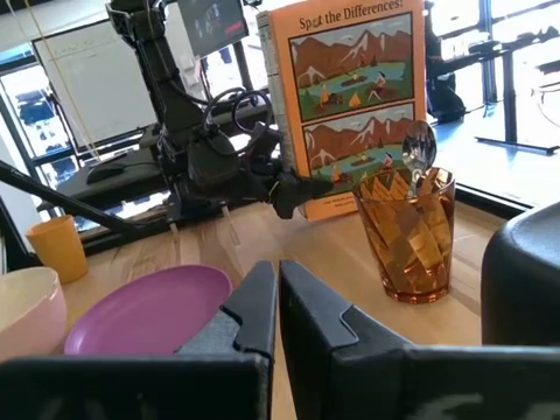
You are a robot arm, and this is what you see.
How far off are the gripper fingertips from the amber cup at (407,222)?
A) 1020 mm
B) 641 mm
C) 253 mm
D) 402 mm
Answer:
C
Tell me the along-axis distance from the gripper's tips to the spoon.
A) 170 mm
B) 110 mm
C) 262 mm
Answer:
C
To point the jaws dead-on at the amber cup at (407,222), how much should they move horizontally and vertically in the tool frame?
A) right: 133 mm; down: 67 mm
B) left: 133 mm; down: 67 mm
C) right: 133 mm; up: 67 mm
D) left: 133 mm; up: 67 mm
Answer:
A
